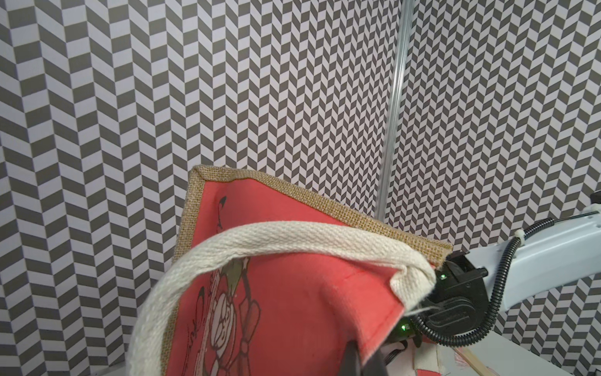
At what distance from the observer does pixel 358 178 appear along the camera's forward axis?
2.960ft

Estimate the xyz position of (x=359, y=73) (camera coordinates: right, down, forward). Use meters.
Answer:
(0.190, -0.332, 0.796)

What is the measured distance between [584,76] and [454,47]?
32.8 cm

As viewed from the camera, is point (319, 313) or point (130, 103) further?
point (130, 103)

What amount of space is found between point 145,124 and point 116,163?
7.9 cm

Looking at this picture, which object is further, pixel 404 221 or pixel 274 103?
pixel 404 221

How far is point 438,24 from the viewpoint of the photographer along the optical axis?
0.752 metres

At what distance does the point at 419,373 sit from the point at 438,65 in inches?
35.53

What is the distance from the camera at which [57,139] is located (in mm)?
474

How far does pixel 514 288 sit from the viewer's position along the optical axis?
0.237m

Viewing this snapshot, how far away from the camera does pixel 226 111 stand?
602 millimetres

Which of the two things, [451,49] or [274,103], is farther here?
[451,49]

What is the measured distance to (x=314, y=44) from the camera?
2.254ft

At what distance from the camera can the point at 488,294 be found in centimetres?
23.3

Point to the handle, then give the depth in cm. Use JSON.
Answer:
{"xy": [277, 242], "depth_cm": 11.0}

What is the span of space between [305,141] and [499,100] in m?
0.545

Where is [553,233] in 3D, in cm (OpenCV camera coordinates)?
(27.5, 4.5, 23.4)

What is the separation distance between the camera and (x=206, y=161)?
60.2cm
